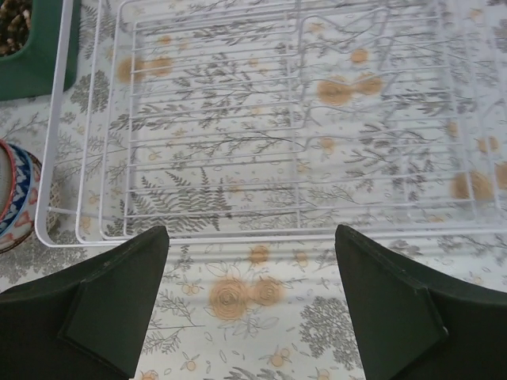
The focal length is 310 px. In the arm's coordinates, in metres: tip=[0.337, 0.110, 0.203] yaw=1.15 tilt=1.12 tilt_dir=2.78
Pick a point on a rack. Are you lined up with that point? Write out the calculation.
Rack: pixel (279, 122)
Spot straight below the gripper: (276, 254)
Error right in the picture ≈ 0.006 m
Error up in the picture ≈ 0.152 m
Picture right, in the arm's axes = (cos(yaw), sin(yaw)) = (cos(1.15), sin(1.15)) = (0.408, 0.913)
Picture up, in the arm's axes = (-sin(yaw), cos(yaw)) = (-0.913, 0.408)
Move = error right × picture right + error up × picture up = 0.006 × (0.408, 0.913) + 0.152 × (-0.913, 0.408) = (-0.136, 0.067) m
Target = tip + move = (0.337, 0.110) + (-0.136, 0.067) = (0.201, 0.177) m
Length of the move = √((-0.136)² + 0.067²) = 0.152 m
Lined up (within 0.02 m)? 0.152 ≥ 0.02, so no
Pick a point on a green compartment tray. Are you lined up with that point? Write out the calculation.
Green compartment tray: pixel (27, 71)
Spot straight below the gripper: (276, 254)
Error right in the picture ≈ -0.279 m
Error up in the picture ≈ 0.204 m
Picture right, in the arm's axes = (cos(yaw), sin(yaw)) = (cos(1.15), sin(1.15)) = (0.408, 0.913)
Picture up, in the arm's axes = (-sin(yaw), cos(yaw)) = (-0.913, 0.408)
Move = error right × picture right + error up × picture up = -0.279 × (0.408, 0.913) + 0.204 × (-0.913, 0.408) = (-0.300, -0.171) m
Target = tip + move = (0.337, 0.110) + (-0.300, -0.171) = (0.037, -0.061) m
Length of the move = √((-0.300)² + (-0.171)²) = 0.345 m
Lined up (within 0.02 m)? 0.345 ≥ 0.02, so no
